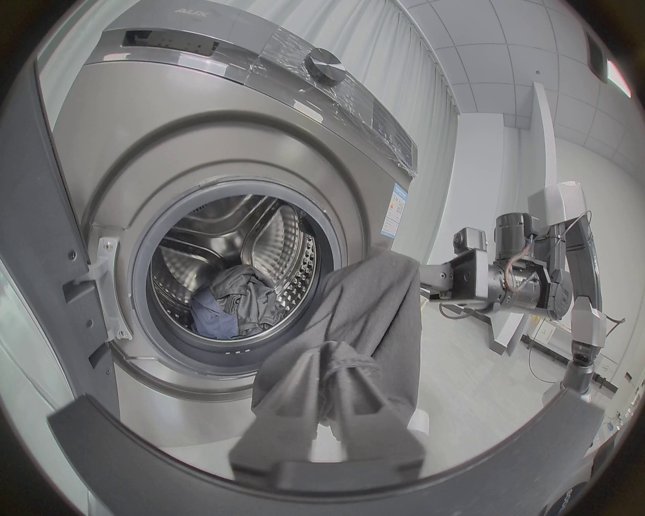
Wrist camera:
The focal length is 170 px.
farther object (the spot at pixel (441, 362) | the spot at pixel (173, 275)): spot at pixel (441, 362)
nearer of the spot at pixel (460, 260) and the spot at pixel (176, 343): spot at pixel (460, 260)
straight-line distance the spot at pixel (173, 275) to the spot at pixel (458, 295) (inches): 23.3
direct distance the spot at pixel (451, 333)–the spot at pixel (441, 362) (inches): 23.7
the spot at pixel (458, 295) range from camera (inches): 5.9
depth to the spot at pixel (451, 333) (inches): 50.5
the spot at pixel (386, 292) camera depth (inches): 5.8
